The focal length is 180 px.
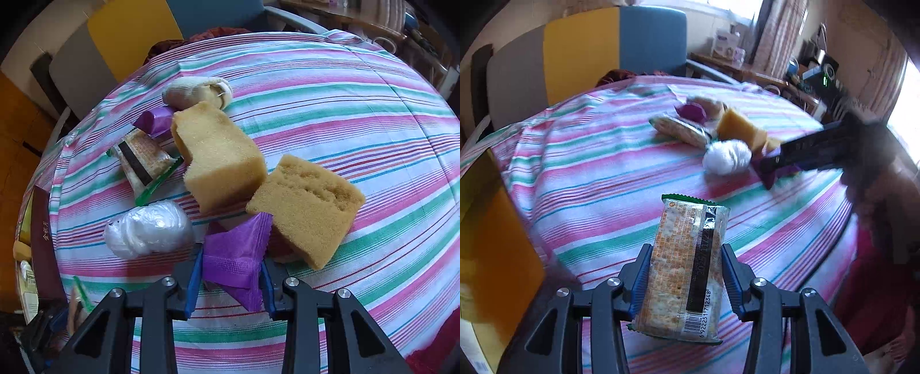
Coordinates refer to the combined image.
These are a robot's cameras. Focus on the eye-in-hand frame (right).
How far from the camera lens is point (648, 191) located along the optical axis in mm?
188

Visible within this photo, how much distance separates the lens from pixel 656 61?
688 millimetres

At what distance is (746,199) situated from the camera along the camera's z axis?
0.203m

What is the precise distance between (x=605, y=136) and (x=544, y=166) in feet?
0.344

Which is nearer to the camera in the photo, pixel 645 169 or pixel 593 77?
pixel 645 169

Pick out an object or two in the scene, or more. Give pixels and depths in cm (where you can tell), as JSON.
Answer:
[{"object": "cracker packet", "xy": [686, 271], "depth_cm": 10.0}, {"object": "striped tablecloth", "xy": [598, 184], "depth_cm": 18.2}, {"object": "yellow box", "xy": [494, 245]}, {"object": "cluttered desk", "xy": [805, 75]}]

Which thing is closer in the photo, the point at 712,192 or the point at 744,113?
the point at 712,192

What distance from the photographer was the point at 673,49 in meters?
0.670

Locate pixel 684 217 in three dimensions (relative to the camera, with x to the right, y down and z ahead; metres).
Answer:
(-0.001, 0.011, 0.119)

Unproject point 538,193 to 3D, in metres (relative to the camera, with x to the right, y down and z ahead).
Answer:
(-0.179, -0.009, 0.158)

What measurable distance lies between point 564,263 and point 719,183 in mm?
188

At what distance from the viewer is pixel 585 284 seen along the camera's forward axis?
0.116m

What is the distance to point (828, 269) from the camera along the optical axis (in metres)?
0.153

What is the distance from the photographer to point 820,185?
25.0 centimetres

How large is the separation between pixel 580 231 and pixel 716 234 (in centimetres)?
12.3

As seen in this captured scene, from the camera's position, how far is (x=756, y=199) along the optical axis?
205mm

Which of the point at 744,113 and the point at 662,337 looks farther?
the point at 744,113

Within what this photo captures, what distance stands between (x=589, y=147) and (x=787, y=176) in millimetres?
304
